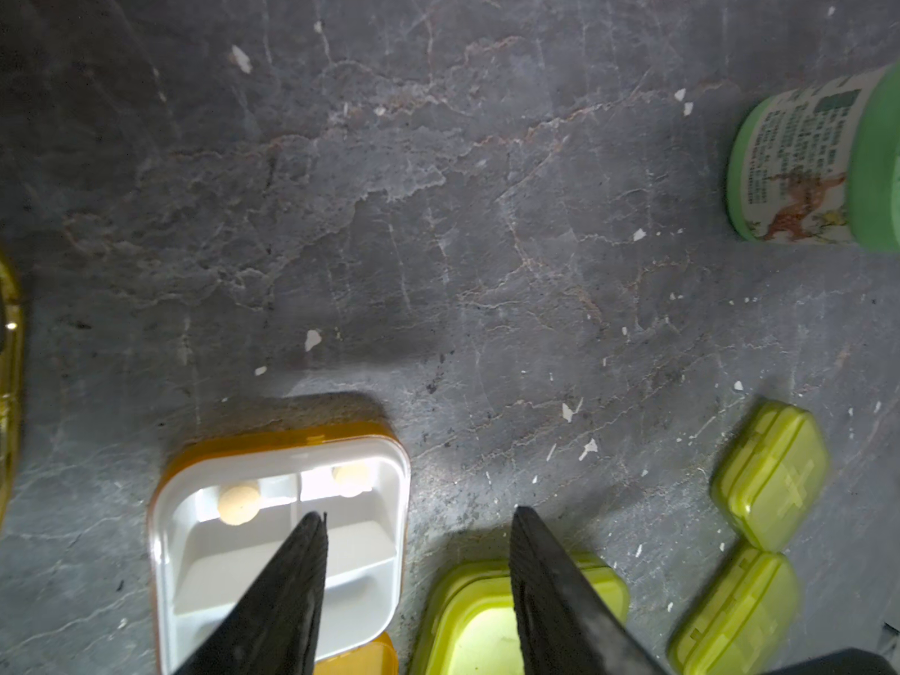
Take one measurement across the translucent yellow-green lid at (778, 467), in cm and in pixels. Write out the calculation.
Real span ≈ 7.0 cm
Endpoints: (738, 528), (812, 416)
Apparent span = √((812 - 738)² + (528 - 416)²) = 134 px
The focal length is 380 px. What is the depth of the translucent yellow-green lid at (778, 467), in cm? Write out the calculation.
Depth = focal length × real span / apparent span = 380 × 7.0 / 134 = 19.9 cm
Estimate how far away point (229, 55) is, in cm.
8.9
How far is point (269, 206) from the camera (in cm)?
9.9
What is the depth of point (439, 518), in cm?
14.1
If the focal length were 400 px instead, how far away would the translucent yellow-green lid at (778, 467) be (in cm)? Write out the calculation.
Depth = focal length × real span / apparent span = 400 × 7.0 / 134 = 20.9 cm
